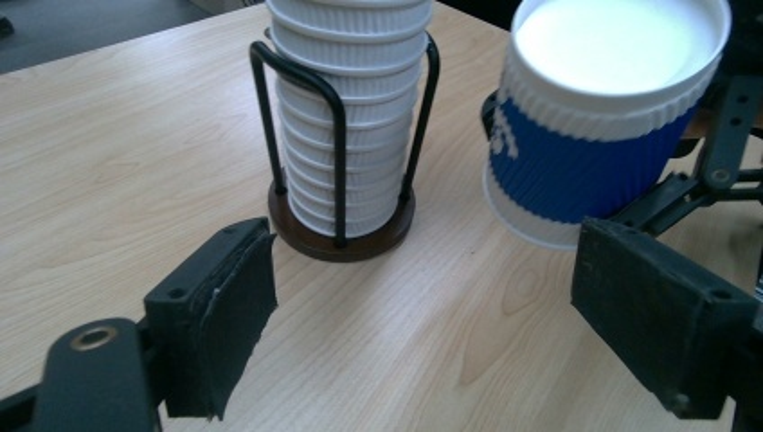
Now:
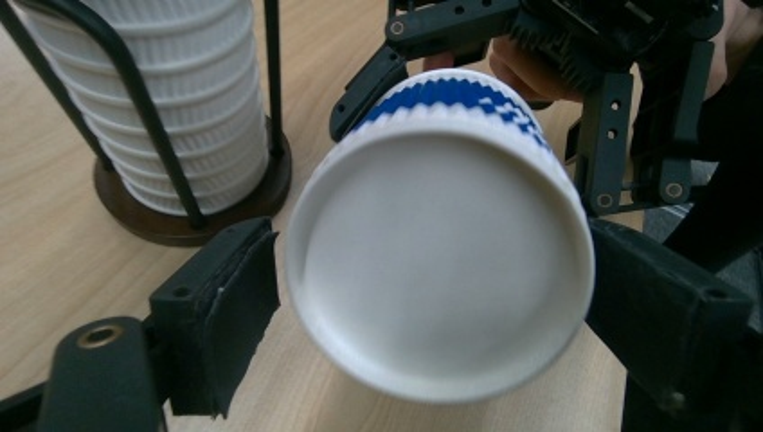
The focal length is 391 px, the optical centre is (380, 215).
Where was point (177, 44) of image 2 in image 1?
[371, 112]
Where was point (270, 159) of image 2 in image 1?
[399, 202]
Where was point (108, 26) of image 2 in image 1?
[337, 99]
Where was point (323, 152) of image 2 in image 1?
[438, 201]
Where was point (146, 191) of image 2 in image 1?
[309, 213]
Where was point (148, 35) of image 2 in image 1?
[356, 105]
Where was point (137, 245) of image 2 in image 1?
[291, 254]
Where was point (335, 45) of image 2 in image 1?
[456, 115]
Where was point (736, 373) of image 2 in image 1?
on the gripper
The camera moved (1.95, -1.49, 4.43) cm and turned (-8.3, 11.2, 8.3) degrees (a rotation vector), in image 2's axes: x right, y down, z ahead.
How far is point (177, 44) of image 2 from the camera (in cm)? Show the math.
Match in image 1: (371, 112)
Lens distortion: small
With the camera's turn undone = (371, 112) rotated by (8.3, -11.2, -8.3) degrees = (270, 53)
Shift in x = 270 - 177 = 93 px
Pixels from centre = 270 - 380 = -110 px
Depth = (focal length * move right - pixels from centre * move ahead) / shift = (391 * 1.95 - (-110) * 4.43) / 93 = (762.45 - (-487.3)) / 93 = 1249.75 / 93 = 13.4 cm
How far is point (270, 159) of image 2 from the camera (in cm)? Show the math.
Match in image 1: (399, 202)
Lens distortion: small
With the camera's turn undone = (399, 202) rotated by (8.3, -11.2, -8.3) degrees = (316, 147)
Shift in x = 316 - 270 = 46 px
Pixels from centre = 316 - 380 = -64 px
Depth = (focal length * move right - pixels from centre * move ahead) / shift = (391 * 1.95 - (-64) * 4.43) / 46 = (762.45 - (-283.52)) / 46 = 1045.97 / 46 = 22.7 cm
